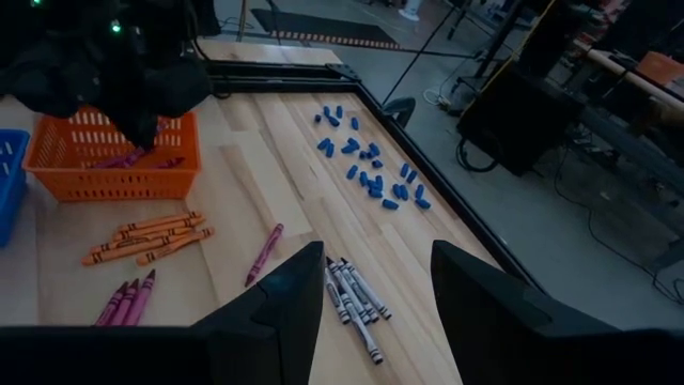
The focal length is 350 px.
Input: Distance check: which is closer to the gripper's fingertips, the grey crayon at column 343, row 313 or the orange basket at column 79, row 140?
Output: The grey crayon
Input: Would a person carrying the magenta crayon at column 112, row 305 over to the grey crayon at column 343, row 313 have to move it toward the right or the left side of the photo?
Output: Right
Input: Moving the magenta crayon at column 112, row 305 toward the orange basket at column 79, row 140: up or down, as seen in the picture?
Output: Up
Input: Would the fingertips move past the magenta crayon at column 112, row 305 with the gripper advancing 72 mm?
Output: No
